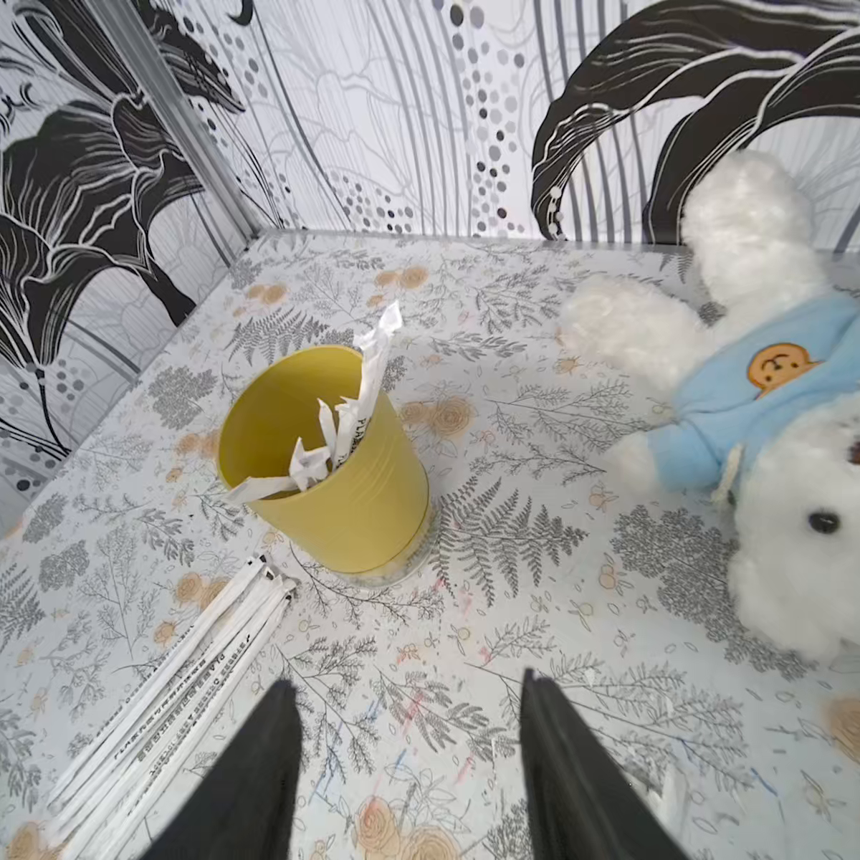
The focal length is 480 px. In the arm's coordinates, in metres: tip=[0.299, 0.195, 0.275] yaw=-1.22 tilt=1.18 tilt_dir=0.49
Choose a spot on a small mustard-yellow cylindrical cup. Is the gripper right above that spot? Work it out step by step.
Small mustard-yellow cylindrical cup: pixel (361, 502)
Where the gripper would land: (548, 808)
Gap right in the picture ≈ -0.077 m
Gap up in the picture ≈ 0.134 m
Picture right, in the arm's axes = (cos(yaw), sin(yaw)) = (cos(-1.22), sin(-1.22)) = (0.344, -0.939)
Picture up, in the arm's axes = (-sin(yaw), cos(yaw)) = (0.939, 0.344)
Move = gap right × picture right + gap up × picture up = -0.077 × (0.344, -0.939) + 0.134 × (0.939, 0.344) = (0.099, 0.118) m
New position = tip + move = (0.299, 0.195) + (0.099, 0.118) = (0.398, 0.313) m
Distance to move = √(0.099² + 0.118²) = 0.154 m
Lined up (within 0.02 m)? 0.154 ≥ 0.02, so no
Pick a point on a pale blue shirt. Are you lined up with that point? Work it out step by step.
Pale blue shirt: pixel (831, 353)
Where the gripper would land: (548, 808)
Gap right in the picture ≈ 0.197 m
Gap up in the picture ≈ 0.183 m
Picture right, in the arm's axes = (cos(yaw), sin(yaw)) = (cos(-1.22), sin(-1.22)) = (0.344, -0.939)
Picture up, in the arm's axes = (-sin(yaw), cos(yaw)) = (0.939, 0.344)
Move = gap right × picture right + gap up × picture up = 0.197 × (0.344, -0.939) + 0.183 × (0.939, 0.344) = (0.240, -0.122) m
New position = tip + move = (0.299, 0.195) + (0.240, -0.122) = (0.539, 0.073) m
Distance to move = √(0.240² + (-0.122)²) = 0.269 m
Lined up (within 0.02 m)? 0.269 ≥ 0.02, so no
